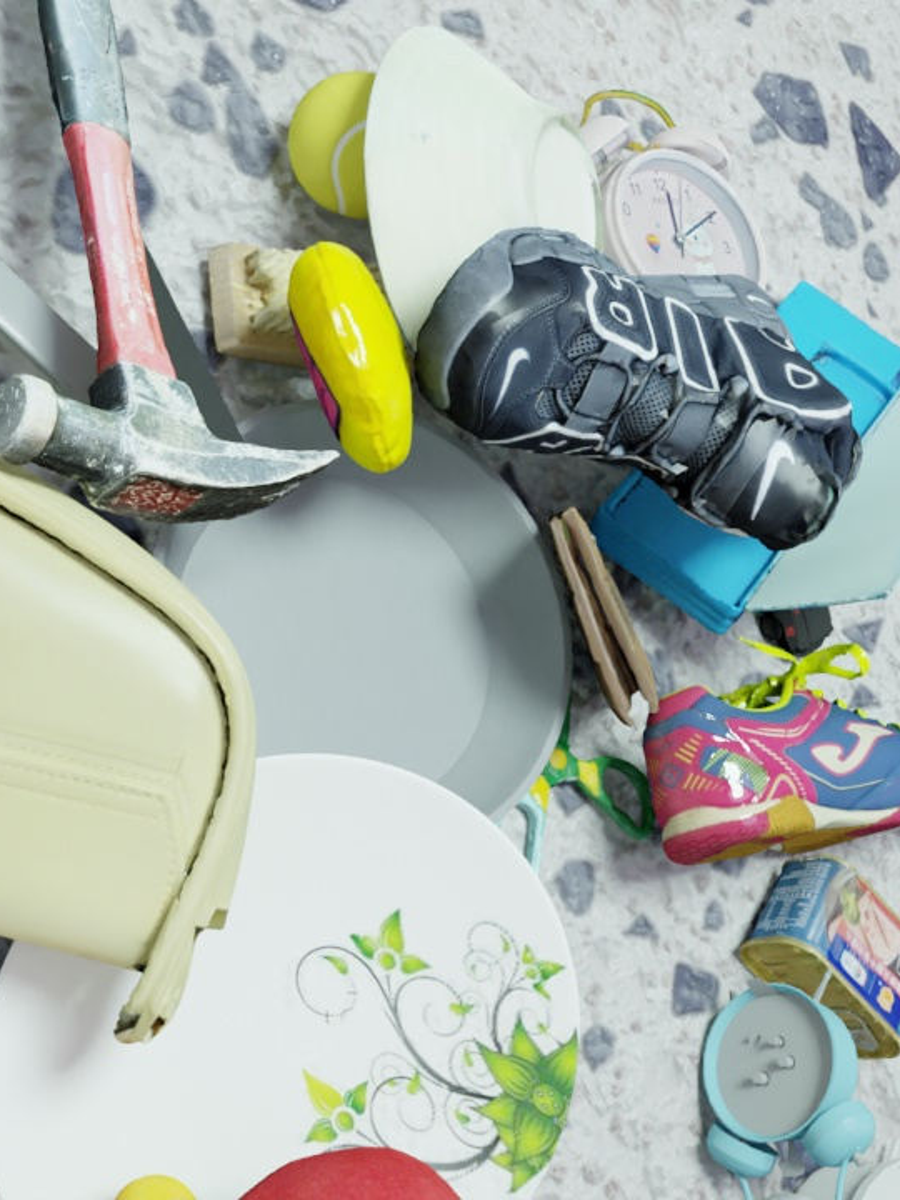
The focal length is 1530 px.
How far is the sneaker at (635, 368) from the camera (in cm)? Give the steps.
Edges: (435, 300), (860, 458)
Physical span parallel to the image plane ≈ 20.0 cm
Span in the image = √((860 - 435)² + (458 - 300)²) = 453 px
Depth = focal length × physical span / span in the image = 1530 × 20.0 / 453 = 67.5 cm
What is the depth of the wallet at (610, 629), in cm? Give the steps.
Edges: (559, 513), (632, 723)
Physical span parallel to the image plane ≈ 10.4 cm
Span in the image = √((632 - 559)² + (723 - 513)²) = 222 px
Depth = focal length × physical span / span in the image = 1530 × 10.4 / 222 = 71.7 cm
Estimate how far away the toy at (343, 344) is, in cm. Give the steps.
Edges: (311, 245), (397, 466)
Physical span parallel to the image plane ≈ 9.6 cm
Span in the image = √((397 - 311)² + (466 - 245)²) = 237 px
Depth = focal length × physical span / span in the image = 1530 × 9.6 / 237 = 62.0 cm
